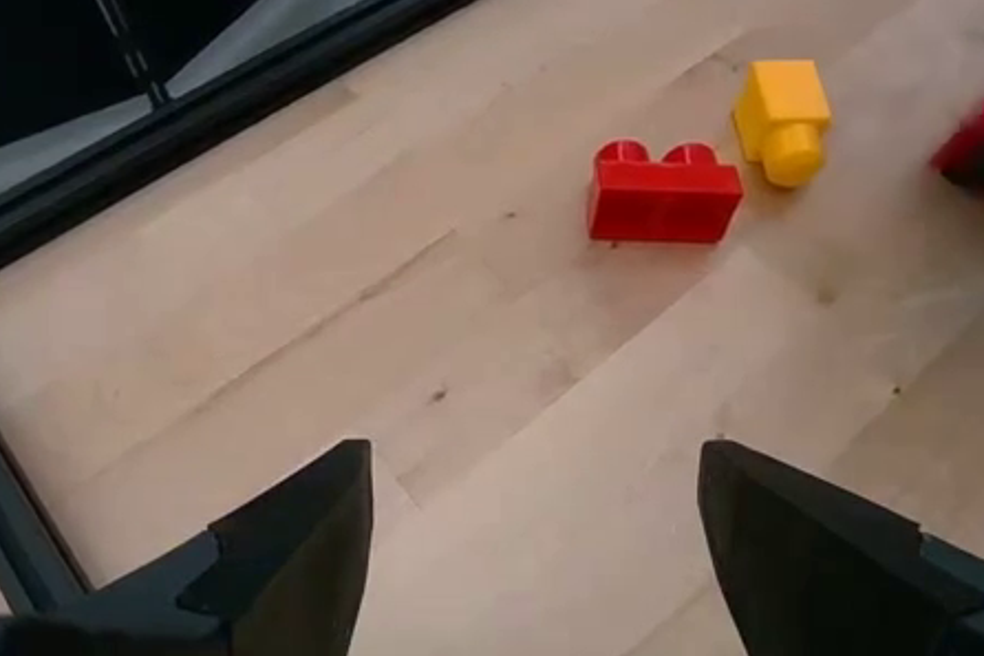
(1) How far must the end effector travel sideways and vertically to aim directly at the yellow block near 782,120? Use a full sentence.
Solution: In the wrist camera view, aligning the jaws with the yellow block near 782,120 takes a move of 13.5 centimeters to the right and 4.8 centimeters up.
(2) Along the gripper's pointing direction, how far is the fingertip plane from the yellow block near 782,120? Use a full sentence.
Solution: Counting only the direction the gripper points, the yellow block near 782,120 is ahead of the jaw tips by 25.8 centimeters.
